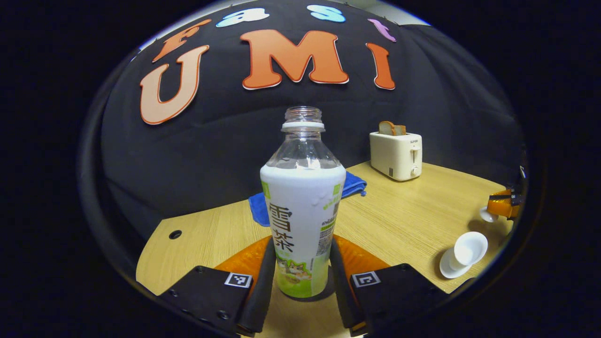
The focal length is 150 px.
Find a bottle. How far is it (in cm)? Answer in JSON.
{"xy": [303, 172], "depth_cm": 7.3}
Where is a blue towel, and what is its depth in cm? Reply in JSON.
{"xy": [355, 184], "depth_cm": 38.5}
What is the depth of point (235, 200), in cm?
44.5
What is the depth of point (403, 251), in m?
0.16
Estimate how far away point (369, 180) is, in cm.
44.1
